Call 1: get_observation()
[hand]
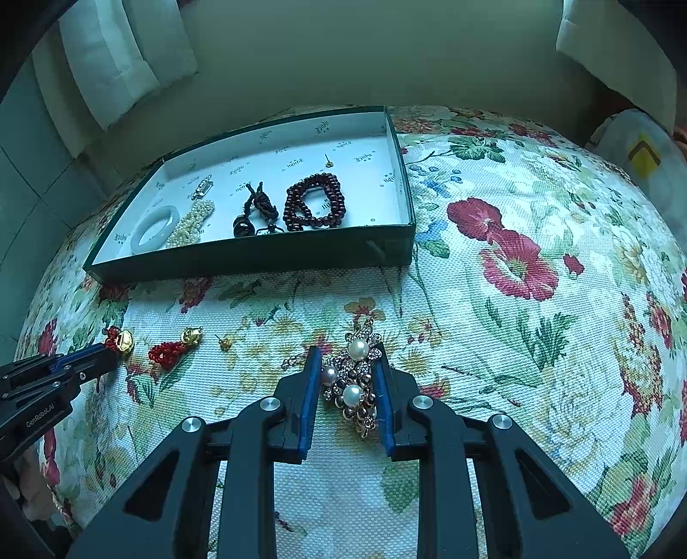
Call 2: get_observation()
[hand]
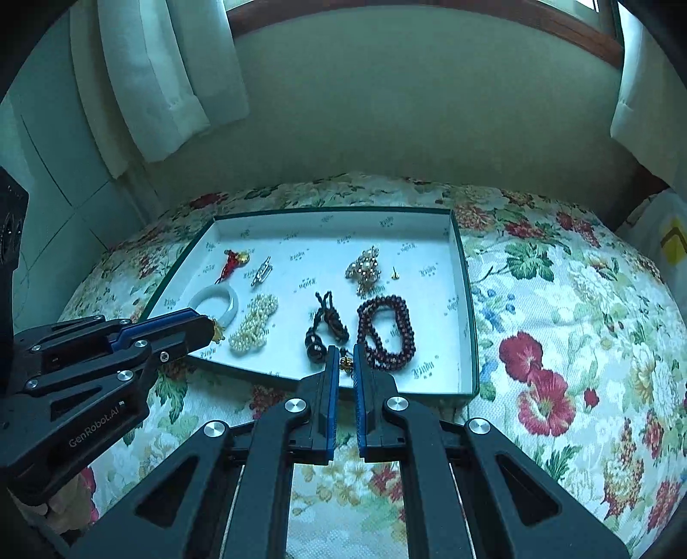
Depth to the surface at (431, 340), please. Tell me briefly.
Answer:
Close to 20.9 cm.
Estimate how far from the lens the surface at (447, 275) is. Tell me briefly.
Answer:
That's 25.3 cm.
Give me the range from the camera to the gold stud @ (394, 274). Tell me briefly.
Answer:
26.1 cm from the camera.
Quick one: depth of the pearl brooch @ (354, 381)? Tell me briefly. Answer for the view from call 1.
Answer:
10.8 cm or so.
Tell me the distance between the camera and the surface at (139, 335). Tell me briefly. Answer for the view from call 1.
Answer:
That's 15.8 cm.
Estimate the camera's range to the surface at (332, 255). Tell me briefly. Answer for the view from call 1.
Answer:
Somewhere near 15.5 cm.
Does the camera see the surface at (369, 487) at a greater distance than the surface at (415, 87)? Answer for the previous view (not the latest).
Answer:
no
